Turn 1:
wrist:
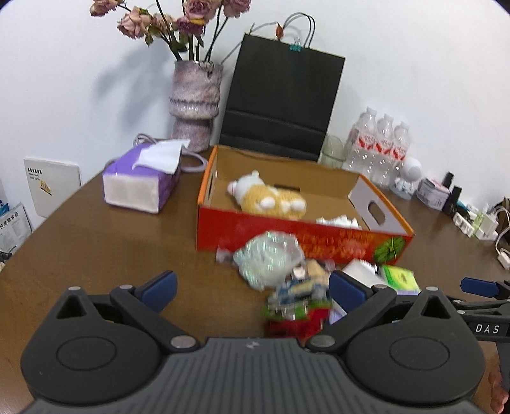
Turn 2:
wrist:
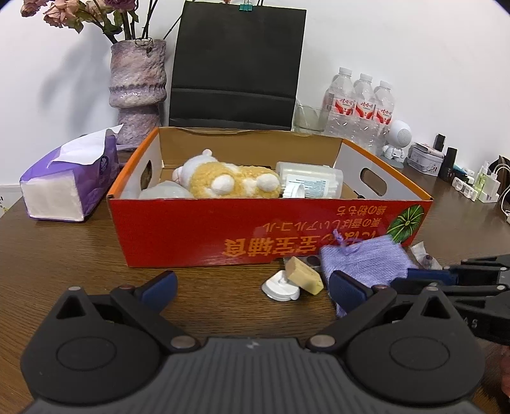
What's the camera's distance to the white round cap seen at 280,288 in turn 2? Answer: 182mm.
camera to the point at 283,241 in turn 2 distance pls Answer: 202mm.
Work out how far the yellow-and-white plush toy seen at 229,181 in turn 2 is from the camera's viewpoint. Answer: 237mm.
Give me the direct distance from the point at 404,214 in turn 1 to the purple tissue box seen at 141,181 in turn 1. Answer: 628mm.
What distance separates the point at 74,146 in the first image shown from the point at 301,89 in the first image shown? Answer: 836mm.
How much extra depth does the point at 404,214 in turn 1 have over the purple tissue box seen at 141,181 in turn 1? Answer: 237mm.
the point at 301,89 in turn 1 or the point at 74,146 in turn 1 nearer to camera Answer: The point at 301,89 in turn 1.
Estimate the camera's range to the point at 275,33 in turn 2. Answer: 373mm.
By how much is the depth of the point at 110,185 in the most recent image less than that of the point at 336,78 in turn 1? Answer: 165mm.
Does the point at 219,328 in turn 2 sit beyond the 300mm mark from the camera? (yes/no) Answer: No.
